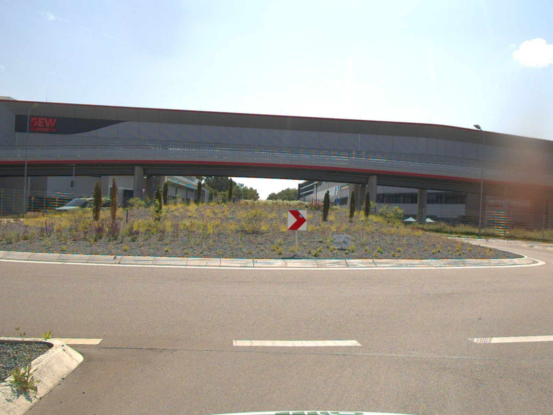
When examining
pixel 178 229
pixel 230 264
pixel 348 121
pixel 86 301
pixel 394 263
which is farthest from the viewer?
pixel 348 121

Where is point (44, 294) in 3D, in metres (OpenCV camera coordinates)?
(-3.65, 1.31, 8.88)

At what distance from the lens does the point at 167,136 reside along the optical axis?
70.3 meters

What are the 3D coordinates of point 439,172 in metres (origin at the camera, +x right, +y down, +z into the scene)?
(17.06, -3.52, 57.86)

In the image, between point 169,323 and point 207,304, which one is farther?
point 207,304

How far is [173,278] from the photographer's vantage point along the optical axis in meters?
10.9

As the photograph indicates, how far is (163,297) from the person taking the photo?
879cm

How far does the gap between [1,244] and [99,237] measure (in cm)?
267

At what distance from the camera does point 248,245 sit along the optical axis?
16081 millimetres

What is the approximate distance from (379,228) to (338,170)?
38.5 metres

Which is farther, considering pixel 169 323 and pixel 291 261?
pixel 291 261

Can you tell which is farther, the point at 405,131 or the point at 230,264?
the point at 405,131

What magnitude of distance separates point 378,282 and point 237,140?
198 ft

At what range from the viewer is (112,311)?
7709mm

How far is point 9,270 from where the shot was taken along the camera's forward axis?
11.5 meters

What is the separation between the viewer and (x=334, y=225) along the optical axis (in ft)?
68.0

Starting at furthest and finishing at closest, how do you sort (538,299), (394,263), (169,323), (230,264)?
1. (394,263)
2. (230,264)
3. (538,299)
4. (169,323)

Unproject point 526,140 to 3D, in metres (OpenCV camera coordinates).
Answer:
(34.80, -8.91, 76.69)

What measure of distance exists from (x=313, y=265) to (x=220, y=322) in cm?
667

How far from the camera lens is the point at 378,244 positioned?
17.5 meters

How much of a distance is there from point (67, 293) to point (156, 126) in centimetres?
6341

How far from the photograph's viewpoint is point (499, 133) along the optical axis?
243 ft

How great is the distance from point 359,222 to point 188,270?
43.5 ft
